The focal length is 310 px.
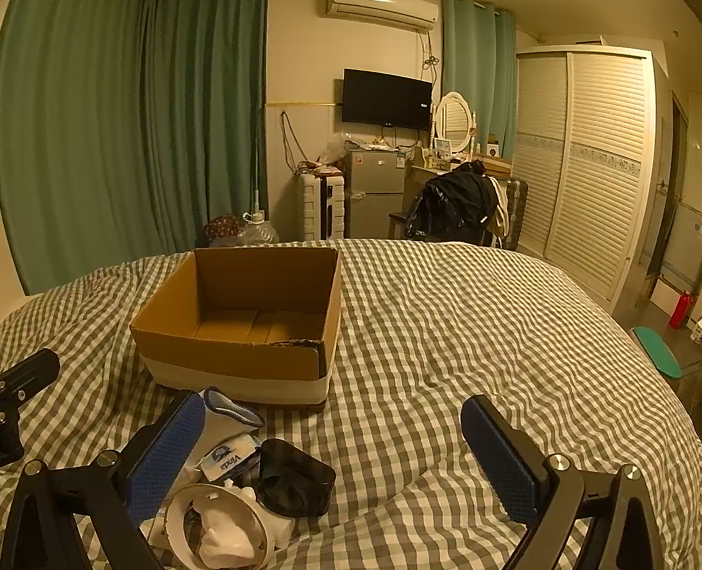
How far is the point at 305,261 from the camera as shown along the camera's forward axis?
42.1cm

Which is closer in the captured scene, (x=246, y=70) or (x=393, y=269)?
(x=393, y=269)

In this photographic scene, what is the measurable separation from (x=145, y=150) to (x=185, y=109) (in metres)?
0.379

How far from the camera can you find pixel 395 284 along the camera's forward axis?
0.558m

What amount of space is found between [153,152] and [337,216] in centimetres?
131.5

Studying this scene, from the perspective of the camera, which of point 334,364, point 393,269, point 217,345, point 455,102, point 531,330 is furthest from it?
point 455,102

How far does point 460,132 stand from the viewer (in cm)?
222.1

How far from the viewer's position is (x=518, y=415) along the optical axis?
12.49 inches

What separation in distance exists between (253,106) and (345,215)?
101.9cm

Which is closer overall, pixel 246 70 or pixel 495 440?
pixel 495 440

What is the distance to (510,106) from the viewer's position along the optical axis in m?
2.239

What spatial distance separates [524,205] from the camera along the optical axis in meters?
2.439

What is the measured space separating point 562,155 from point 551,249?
0.834 m

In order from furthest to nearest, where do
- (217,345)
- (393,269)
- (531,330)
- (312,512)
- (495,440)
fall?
(393,269) → (531,330) → (217,345) → (312,512) → (495,440)

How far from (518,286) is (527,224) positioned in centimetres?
230.9

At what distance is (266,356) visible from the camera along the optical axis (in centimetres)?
26.7

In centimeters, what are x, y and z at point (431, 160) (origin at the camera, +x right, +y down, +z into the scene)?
(62.0, -95.5, 215.2)

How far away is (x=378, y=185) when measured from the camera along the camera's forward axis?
2097 millimetres

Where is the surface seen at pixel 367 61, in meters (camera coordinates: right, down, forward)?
(0.148, -1.649, 1.810)

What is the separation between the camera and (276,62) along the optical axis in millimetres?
1663

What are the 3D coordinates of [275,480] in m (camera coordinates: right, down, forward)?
(-0.065, 0.171, 0.223)
